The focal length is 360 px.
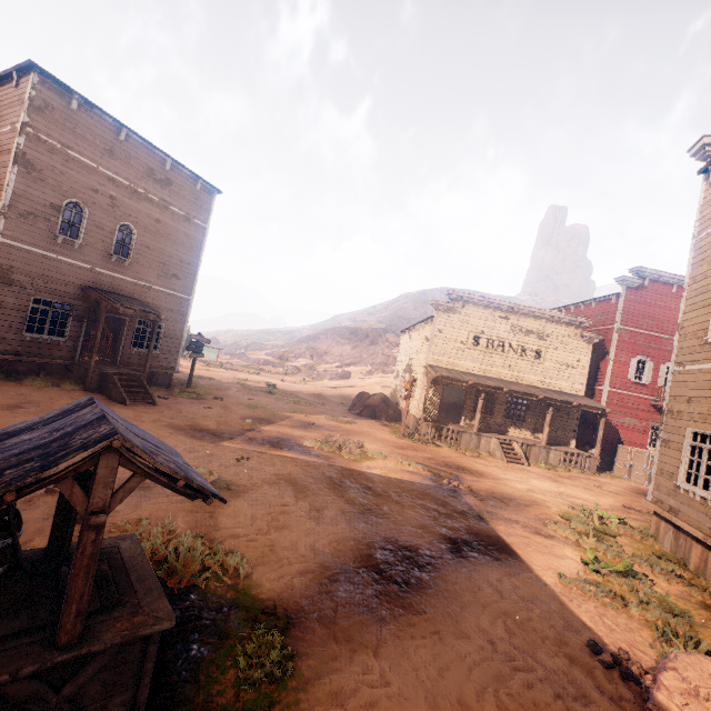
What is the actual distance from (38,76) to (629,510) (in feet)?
86.4

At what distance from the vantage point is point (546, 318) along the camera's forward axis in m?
21.9

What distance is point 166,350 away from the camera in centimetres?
1845

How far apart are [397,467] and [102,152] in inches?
675

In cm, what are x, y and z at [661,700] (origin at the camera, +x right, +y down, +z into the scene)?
(347, 391, 403)

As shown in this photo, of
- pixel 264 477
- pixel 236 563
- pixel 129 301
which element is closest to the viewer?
pixel 236 563

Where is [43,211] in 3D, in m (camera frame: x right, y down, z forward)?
(-11.59, -5.35, 13.22)

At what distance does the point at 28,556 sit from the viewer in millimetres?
3357

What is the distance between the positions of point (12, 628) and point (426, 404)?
1812 centimetres

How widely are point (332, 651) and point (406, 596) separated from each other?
5.51 feet

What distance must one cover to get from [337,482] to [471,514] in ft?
11.9

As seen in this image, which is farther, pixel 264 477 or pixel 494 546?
pixel 264 477

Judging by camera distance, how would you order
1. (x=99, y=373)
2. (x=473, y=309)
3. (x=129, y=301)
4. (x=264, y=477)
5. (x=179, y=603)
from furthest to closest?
(x=473, y=309)
(x=129, y=301)
(x=99, y=373)
(x=264, y=477)
(x=179, y=603)

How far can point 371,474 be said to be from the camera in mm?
11039

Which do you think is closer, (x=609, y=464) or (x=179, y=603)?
(x=179, y=603)

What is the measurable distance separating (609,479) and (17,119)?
30.3 meters

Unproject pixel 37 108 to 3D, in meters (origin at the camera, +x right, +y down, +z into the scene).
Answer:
(-11.27, -8.75, 12.59)

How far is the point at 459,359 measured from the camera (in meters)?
21.6

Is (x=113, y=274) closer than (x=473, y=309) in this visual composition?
Yes

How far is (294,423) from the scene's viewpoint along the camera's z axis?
1686 cm

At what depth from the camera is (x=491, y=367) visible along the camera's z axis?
71.2ft

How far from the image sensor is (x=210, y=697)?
321 centimetres

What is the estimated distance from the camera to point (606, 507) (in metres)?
13.0
